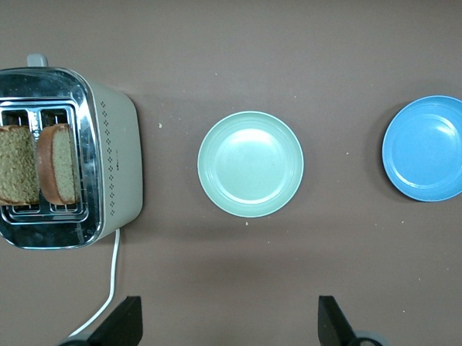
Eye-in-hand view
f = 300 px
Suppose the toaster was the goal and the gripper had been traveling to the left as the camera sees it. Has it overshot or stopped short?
stopped short
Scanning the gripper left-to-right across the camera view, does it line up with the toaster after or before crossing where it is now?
before
